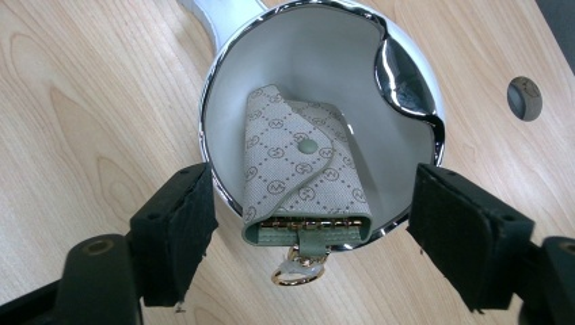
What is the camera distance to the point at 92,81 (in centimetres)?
20.7

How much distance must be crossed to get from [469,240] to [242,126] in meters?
0.148

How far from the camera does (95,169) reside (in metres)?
0.202

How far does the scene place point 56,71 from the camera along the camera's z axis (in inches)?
7.95

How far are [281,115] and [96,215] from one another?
0.470 ft

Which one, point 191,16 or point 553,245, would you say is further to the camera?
point 191,16

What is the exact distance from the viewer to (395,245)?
0.838 feet

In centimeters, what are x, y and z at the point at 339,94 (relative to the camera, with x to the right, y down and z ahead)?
(3.5, -4.5, 19.6)

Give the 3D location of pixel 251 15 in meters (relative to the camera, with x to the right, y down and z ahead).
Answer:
(-0.027, -0.114, 0.228)

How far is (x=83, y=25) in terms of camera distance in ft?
0.685

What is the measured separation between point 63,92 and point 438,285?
0.337 metres

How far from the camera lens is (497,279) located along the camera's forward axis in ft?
0.218

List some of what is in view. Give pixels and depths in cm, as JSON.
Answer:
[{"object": "bowl", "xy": [326, 41], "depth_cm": 17.1}]

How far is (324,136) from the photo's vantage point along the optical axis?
16.7 centimetres

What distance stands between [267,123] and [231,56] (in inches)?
1.65

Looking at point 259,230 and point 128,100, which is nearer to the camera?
point 259,230

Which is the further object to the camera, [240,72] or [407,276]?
[407,276]

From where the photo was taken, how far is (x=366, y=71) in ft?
0.566
